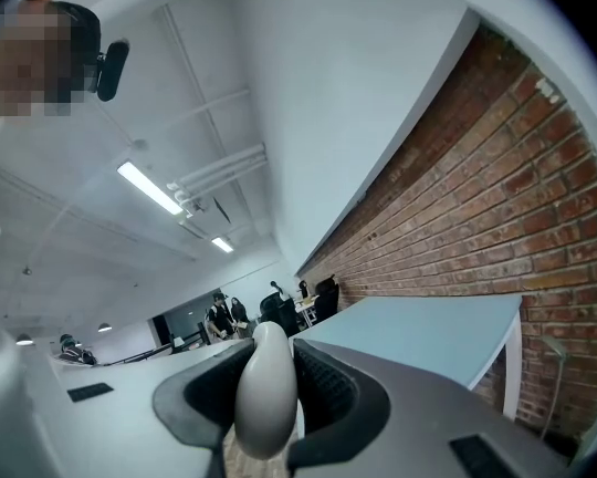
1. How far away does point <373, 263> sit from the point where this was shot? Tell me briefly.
From where the picture was taken, point <373, 263> is about 1.21 meters away.
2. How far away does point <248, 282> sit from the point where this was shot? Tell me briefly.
From where the picture was taken, point <248, 282> is about 4.90 meters away.
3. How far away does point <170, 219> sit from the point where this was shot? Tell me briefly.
From where the picture was taken, point <170, 219> is about 2.80 meters away.
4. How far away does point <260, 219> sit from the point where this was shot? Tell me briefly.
From where the picture was taken, point <260, 219> is about 4.43 meters away.
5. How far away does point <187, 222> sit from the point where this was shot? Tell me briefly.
From where the picture was taken, point <187, 222> is about 2.48 meters away.
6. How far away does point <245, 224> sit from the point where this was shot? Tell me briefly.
From where the picture was taken, point <245, 224> is about 4.25 meters away.
